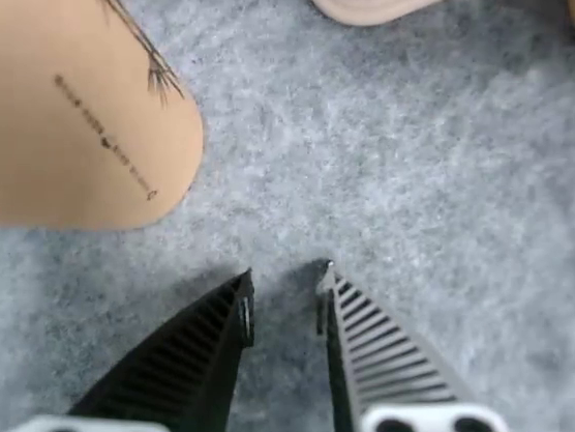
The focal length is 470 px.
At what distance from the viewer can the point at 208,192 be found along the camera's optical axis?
134mm

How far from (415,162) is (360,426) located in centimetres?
7.0

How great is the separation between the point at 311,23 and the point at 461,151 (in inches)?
2.19

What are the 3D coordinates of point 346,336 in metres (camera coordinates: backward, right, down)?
(-0.096, 0.012, 0.025)

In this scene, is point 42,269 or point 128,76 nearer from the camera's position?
point 128,76

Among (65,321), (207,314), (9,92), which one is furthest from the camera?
(65,321)

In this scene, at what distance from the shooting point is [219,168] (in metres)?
0.134

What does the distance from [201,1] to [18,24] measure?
0.093m

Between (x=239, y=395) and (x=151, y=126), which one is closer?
(x=151, y=126)

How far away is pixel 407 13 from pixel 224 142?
0.061 m

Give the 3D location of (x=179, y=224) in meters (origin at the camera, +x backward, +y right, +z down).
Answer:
(-0.135, -0.031, 0.002)

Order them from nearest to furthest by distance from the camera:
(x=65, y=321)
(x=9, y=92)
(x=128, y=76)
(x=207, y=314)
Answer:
(x=9, y=92) → (x=128, y=76) → (x=207, y=314) → (x=65, y=321)

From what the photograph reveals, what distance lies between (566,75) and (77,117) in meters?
0.112

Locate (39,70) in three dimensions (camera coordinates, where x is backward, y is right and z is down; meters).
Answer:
(-0.067, -0.036, -0.021)

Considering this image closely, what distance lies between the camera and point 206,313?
0.364 feet

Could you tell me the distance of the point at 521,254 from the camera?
11.3 cm

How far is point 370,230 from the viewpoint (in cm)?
12.2

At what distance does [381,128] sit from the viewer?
12.5 cm

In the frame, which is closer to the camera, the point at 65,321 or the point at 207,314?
the point at 207,314

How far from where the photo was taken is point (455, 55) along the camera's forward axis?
0.123 metres

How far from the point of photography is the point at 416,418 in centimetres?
7.5

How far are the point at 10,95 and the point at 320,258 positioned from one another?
8.1 cm

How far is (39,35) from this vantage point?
64 millimetres
